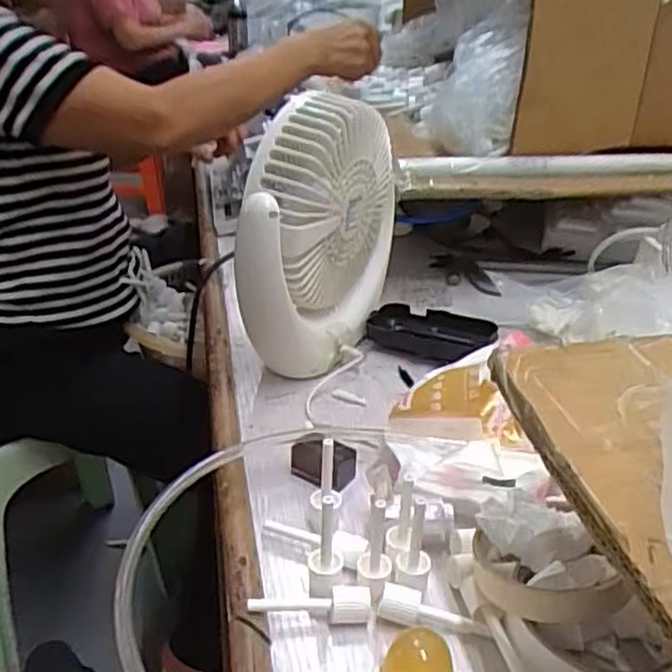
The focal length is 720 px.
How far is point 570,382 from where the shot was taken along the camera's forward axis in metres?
0.34

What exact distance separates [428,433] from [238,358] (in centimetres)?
20.2

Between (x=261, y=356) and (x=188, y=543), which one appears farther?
(x=188, y=543)

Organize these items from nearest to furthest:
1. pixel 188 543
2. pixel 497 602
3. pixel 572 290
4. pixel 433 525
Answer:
pixel 497 602 < pixel 433 525 < pixel 572 290 < pixel 188 543

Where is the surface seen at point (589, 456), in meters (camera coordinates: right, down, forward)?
(0.104, 0.049, 0.293)

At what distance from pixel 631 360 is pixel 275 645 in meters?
0.23

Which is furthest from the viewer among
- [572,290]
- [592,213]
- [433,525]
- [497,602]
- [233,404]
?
[592,213]

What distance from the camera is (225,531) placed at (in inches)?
17.17

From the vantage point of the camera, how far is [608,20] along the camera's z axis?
68.4cm

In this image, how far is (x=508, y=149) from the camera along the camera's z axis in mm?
711

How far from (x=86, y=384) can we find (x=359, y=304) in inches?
18.23

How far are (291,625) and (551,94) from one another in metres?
0.58

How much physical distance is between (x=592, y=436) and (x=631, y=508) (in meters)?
0.04

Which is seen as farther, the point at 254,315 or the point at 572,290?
the point at 572,290

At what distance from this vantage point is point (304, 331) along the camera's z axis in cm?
57.1

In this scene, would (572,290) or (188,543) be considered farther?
(188,543)

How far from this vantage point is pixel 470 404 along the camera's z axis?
0.48 metres

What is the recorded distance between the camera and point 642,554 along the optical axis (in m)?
0.24

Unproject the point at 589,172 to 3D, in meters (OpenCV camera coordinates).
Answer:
(0.252, -0.162, 0.710)

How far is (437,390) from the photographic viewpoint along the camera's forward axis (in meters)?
0.49

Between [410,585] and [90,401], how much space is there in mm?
648

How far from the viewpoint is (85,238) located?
925 millimetres

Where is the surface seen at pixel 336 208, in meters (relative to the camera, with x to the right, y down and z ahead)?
(0.000, -0.097, 0.541)
